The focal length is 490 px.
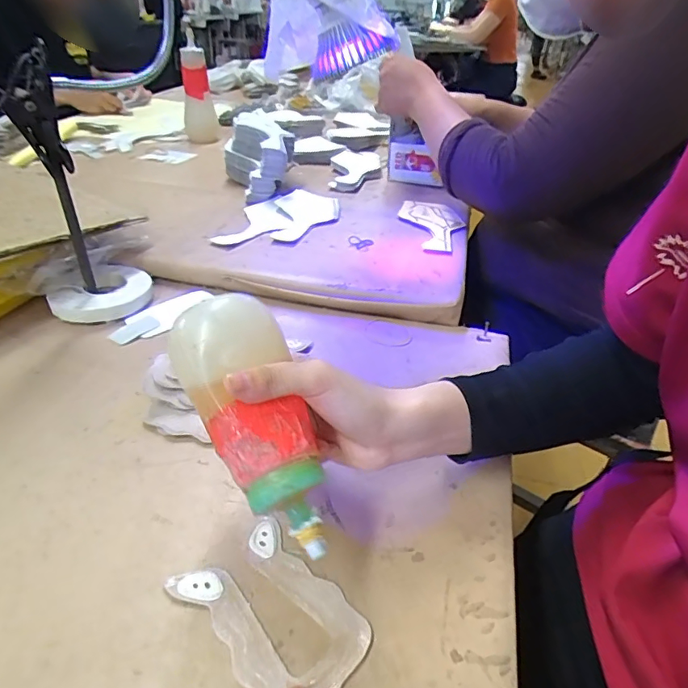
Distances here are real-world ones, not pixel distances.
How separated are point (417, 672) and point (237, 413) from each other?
172 mm

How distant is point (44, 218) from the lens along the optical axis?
0.551 m

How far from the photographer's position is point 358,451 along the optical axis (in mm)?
319

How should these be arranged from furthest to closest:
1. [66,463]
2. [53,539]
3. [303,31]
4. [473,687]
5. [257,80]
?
[257,80]
[303,31]
[66,463]
[53,539]
[473,687]

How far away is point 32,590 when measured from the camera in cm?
29.8

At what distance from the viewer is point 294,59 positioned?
0.523 metres

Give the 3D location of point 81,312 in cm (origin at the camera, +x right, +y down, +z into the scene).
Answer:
(-27.6, -3.4, 51.7)

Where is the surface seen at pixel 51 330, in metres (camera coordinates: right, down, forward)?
(-0.312, -0.014, 0.524)

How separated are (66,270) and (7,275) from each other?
55 millimetres

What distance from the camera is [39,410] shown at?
0.422 m

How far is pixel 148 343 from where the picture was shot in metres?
0.511

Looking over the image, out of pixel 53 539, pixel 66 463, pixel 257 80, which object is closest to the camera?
pixel 53 539

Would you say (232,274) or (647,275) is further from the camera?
(232,274)

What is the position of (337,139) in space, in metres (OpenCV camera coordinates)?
(-0.015, -0.434, 1.043)

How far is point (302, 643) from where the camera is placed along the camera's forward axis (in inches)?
10.95

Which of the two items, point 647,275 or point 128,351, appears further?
point 128,351

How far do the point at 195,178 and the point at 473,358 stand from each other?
61.8 centimetres

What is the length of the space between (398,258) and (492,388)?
297mm

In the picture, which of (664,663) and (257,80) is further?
(257,80)

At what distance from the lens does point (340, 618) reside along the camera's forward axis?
0.946 ft

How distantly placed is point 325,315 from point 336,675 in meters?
0.363

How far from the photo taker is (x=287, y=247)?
2.071 feet

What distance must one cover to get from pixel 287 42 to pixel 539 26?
1.326 ft
